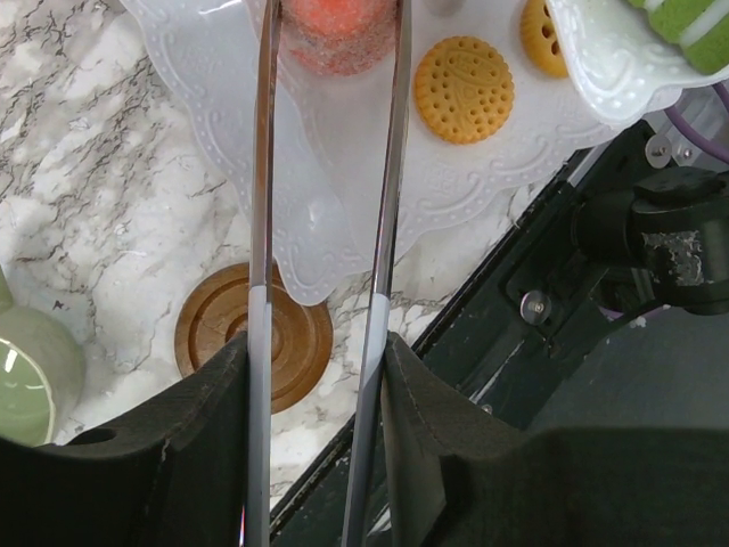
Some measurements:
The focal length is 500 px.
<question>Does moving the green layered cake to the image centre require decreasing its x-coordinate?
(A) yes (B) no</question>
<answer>A</answer>
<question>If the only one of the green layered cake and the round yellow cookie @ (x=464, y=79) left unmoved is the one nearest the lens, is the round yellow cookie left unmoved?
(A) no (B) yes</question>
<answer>A</answer>
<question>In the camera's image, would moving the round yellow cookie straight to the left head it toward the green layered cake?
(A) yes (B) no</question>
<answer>B</answer>
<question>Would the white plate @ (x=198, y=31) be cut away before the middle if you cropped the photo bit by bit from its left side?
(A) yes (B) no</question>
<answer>A</answer>
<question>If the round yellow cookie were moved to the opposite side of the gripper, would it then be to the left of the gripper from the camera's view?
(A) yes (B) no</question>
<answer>A</answer>
